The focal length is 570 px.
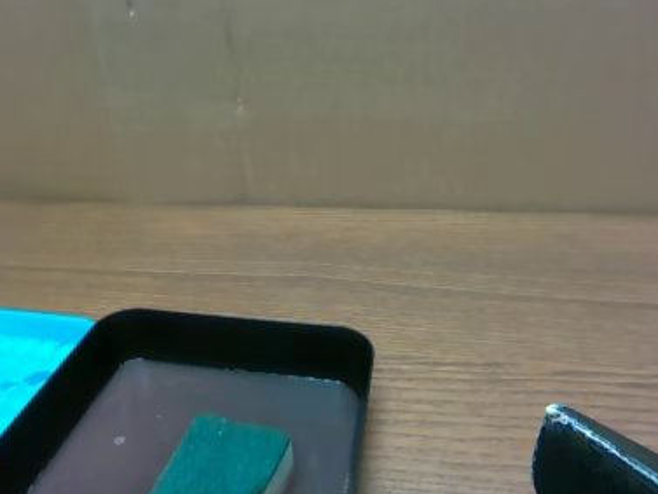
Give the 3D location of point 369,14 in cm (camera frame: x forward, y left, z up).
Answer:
(53.7, -3.7, 22.1)

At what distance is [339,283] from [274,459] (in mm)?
226

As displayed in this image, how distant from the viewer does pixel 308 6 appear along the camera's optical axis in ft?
1.766

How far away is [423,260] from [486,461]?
0.740 ft

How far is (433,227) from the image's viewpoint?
0.588 m

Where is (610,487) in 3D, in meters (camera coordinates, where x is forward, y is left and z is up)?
(0.082, -0.037, -0.032)

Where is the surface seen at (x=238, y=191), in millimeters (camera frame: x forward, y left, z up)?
(650, 107, 65)

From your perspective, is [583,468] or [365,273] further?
[365,273]

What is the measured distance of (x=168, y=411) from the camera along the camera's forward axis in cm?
35.0

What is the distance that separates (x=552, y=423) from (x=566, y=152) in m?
0.540

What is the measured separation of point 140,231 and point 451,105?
0.346m

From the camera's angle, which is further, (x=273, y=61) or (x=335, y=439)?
(x=273, y=61)

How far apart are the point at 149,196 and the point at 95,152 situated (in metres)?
0.082

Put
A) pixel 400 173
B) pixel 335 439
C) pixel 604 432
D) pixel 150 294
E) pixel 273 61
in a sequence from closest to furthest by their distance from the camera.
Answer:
pixel 604 432 < pixel 335 439 < pixel 150 294 < pixel 273 61 < pixel 400 173

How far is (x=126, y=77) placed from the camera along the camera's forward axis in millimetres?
592

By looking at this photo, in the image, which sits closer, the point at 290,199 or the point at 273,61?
the point at 273,61

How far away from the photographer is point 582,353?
16.09 inches

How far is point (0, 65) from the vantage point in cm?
60.7

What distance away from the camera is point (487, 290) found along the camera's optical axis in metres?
0.482

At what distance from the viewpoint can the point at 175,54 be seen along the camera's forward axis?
0.573 m

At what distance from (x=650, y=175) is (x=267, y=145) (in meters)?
0.381

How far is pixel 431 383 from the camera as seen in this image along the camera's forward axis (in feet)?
1.254

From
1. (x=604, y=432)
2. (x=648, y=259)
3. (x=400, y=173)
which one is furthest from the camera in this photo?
(x=400, y=173)
